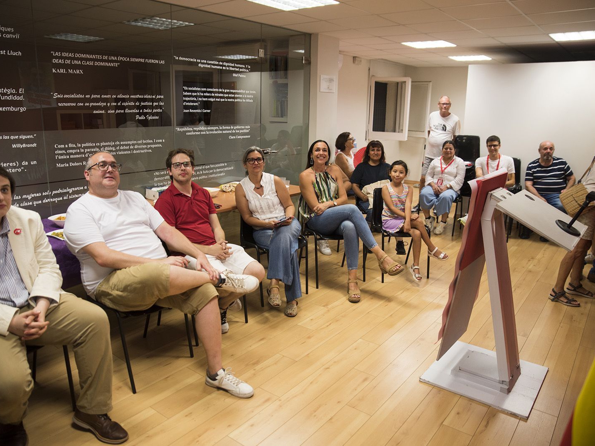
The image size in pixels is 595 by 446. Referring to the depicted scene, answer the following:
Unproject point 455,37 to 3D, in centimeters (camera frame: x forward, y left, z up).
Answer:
(566, -196, 230)

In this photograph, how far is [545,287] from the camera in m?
4.19

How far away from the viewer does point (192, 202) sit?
3.11 metres

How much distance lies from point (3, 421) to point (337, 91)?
22.4 ft

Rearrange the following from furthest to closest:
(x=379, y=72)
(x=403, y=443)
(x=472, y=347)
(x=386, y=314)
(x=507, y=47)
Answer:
1. (x=379, y=72)
2. (x=507, y=47)
3. (x=386, y=314)
4. (x=472, y=347)
5. (x=403, y=443)

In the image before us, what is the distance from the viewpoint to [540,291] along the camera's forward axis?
4090 millimetres

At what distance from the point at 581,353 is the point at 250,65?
4.02 m

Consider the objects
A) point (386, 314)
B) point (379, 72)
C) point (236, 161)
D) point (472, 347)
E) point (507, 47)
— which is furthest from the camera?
point (379, 72)

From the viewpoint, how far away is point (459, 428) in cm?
226

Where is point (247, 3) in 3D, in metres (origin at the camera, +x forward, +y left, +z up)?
(3.98, 0.44, 1.93)

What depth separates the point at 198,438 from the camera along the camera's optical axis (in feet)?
6.97

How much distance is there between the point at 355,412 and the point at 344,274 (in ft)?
7.00

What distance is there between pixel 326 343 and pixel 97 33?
2931 mm

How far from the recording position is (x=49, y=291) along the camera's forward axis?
2107mm

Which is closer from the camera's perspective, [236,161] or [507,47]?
[236,161]

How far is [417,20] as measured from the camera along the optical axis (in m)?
4.63

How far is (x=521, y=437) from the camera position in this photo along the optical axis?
220 centimetres

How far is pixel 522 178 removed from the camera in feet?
21.5

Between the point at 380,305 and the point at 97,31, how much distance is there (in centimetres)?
314

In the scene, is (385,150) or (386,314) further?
(385,150)

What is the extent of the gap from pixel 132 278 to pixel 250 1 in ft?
9.01

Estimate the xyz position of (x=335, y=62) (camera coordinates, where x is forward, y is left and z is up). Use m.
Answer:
(6.02, -0.51, 2.13)
